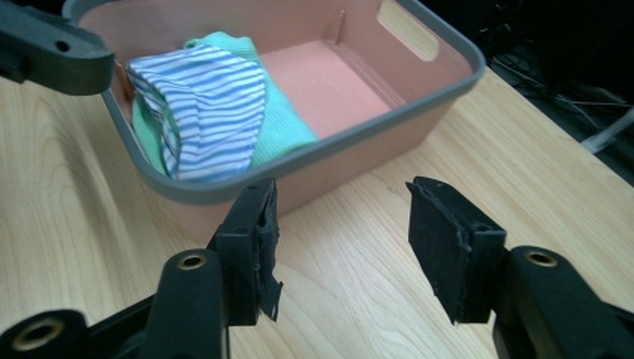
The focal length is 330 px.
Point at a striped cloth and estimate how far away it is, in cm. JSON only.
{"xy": [199, 86], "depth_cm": 26.9}
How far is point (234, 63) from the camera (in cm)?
28.2
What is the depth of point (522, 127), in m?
0.366
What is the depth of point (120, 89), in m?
0.258
